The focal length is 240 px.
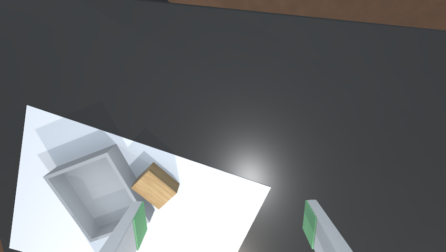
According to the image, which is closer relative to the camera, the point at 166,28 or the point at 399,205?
the point at 166,28

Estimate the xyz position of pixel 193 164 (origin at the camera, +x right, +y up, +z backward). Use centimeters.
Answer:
(-5.0, -6.4, -40.0)

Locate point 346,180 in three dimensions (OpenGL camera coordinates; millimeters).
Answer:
(211, -94, -412)

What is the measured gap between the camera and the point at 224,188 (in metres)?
0.415

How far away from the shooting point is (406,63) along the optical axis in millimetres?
349

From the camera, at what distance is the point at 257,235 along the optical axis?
1.474 feet

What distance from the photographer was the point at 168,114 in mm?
373

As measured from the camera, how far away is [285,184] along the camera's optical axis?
1.358 feet

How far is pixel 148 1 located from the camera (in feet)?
1.058

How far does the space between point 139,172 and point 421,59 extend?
0.465 meters

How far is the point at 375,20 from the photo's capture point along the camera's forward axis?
1060 millimetres

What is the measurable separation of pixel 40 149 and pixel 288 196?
0.422 meters

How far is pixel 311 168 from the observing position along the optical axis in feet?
1.325

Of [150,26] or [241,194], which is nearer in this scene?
[150,26]

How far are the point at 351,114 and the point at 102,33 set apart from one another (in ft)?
1.269

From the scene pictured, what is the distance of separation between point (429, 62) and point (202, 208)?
421 millimetres

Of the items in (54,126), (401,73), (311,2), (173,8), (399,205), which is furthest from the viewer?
(311,2)

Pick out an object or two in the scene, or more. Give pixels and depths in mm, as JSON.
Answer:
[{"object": "block", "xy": [155, 186], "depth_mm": 380}, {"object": "tray", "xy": [97, 191], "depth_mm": 413}]
